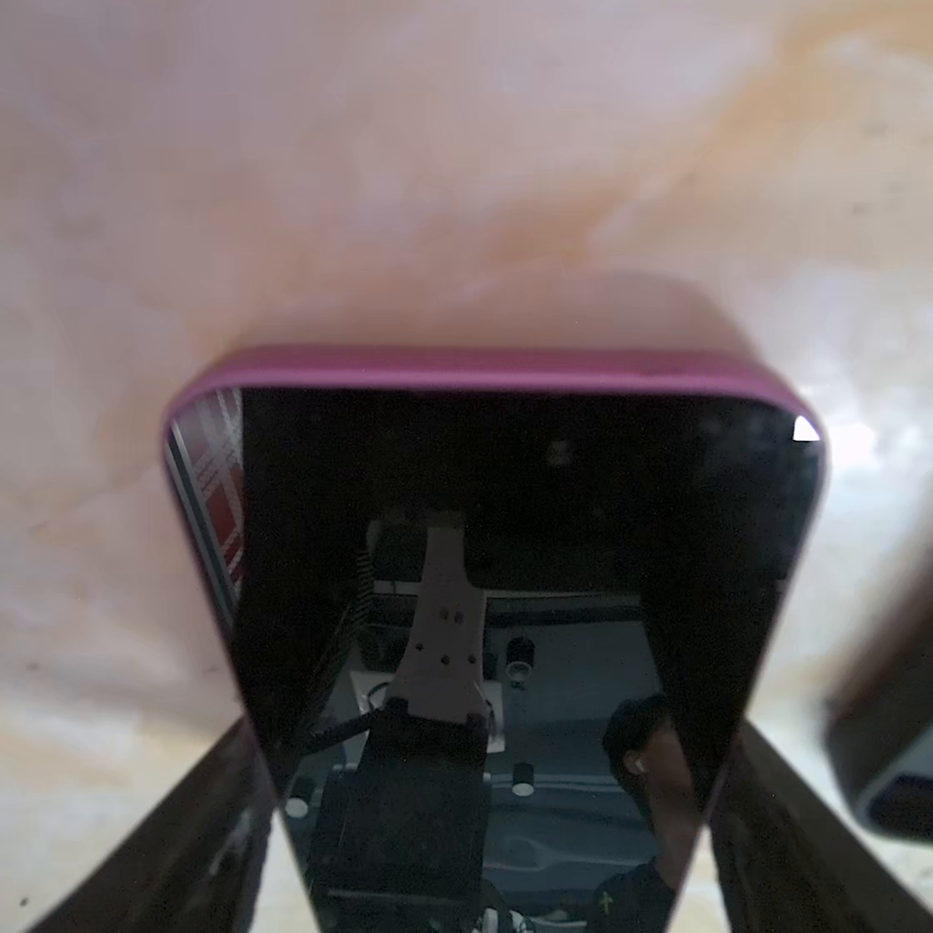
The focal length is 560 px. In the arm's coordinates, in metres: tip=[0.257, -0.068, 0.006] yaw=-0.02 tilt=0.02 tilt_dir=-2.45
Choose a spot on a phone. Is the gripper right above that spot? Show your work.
Phone: at (499, 539)
Where the gripper would land: (485, 752)
Gap right in the picture ≈ 0.002 m
Gap up in the picture ≈ 0.044 m
Picture right, in the arm's axes = (cos(yaw), sin(yaw)) = (cos(-0.02), sin(-0.02)) = (1.000, -0.020)
Picture up, in the arm's axes = (-sin(yaw), cos(yaw)) = (0.020, 1.000)
Move = gap right × picture right + gap up × picture up = 0.002 × (1.000, -0.020) + 0.044 × (0.020, 1.000) = (0.003, 0.044) m
New position = tip + move = (0.257, -0.068) + (0.003, 0.044) = (0.260, -0.024) m
Length of the move = √(0.003² + 0.044²) = 0.044 m
Lined up (within 0.02 m)? 0.044 ≥ 0.02, so no
